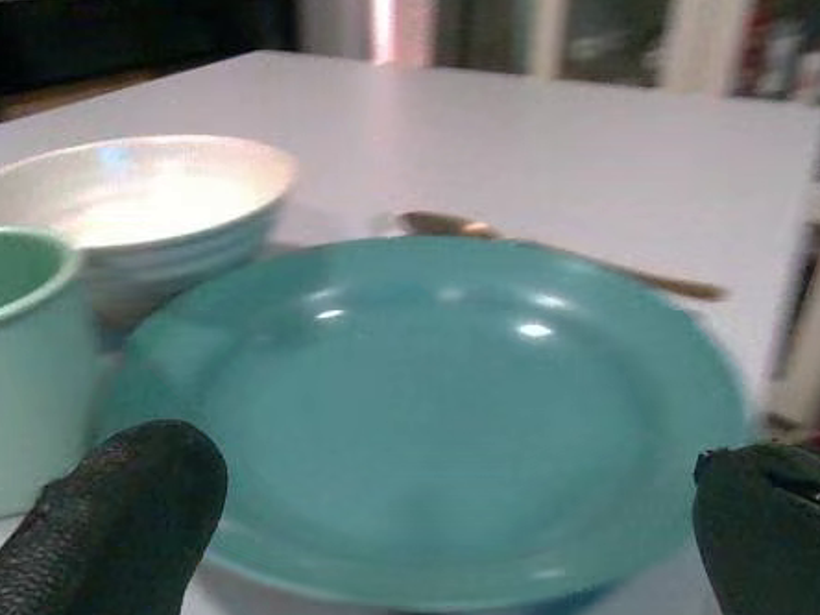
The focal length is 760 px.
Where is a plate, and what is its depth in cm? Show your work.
Position in the image: (455, 425)
Edge pixels: (102, 413), (745, 435)
Apparent span = √((745 − 102)² + (435 − 413)²) = 643 px
True span ≈ 22.6 cm
Depth = focal length × true span ÷ apparent span = 760 × 22.6 ÷ 643 = 26.7 cm
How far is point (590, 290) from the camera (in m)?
0.341
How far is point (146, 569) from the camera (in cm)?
7.4
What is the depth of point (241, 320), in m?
0.344
